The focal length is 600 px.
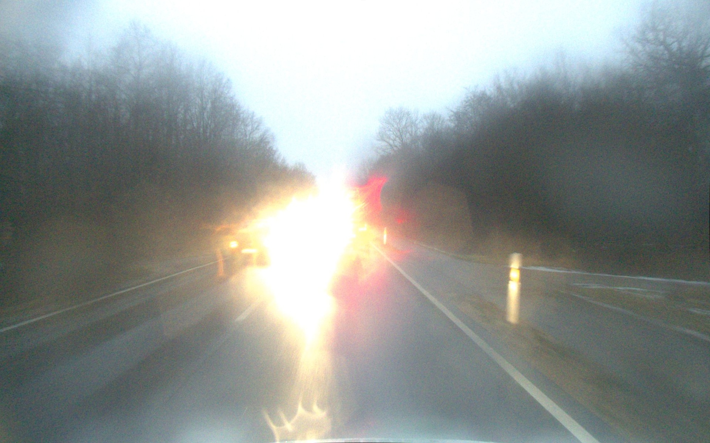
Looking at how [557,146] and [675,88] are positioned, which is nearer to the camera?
[675,88]

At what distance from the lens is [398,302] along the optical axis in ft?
36.5

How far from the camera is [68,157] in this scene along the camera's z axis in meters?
24.0

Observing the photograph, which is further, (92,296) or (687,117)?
(687,117)

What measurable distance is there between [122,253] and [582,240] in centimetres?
2714

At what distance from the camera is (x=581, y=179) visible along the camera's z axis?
28.4m

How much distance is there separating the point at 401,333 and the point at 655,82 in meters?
23.3

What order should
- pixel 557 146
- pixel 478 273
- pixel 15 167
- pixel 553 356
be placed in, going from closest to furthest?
pixel 553 356 → pixel 478 273 → pixel 15 167 → pixel 557 146

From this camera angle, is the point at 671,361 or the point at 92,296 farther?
the point at 92,296

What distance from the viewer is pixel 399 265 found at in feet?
66.1

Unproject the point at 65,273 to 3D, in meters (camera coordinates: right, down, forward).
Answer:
(-11.03, 1.98, 22.29)

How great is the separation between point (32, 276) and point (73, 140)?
283 inches

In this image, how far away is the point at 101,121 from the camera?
3655cm

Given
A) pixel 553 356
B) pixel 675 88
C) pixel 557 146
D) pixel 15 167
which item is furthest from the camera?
pixel 557 146

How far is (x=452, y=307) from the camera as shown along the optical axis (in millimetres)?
10490

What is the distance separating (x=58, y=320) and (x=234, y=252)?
11278 millimetres

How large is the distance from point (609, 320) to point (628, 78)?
1972 cm

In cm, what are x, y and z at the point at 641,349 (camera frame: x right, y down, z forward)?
(369, 165, 785)

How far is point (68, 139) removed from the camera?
24.6m

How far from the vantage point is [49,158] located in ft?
67.6

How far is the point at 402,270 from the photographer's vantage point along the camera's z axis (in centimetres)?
1850

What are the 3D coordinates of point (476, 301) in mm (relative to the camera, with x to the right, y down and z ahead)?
(2326, 1609, 12036)

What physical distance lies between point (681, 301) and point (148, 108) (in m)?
27.2
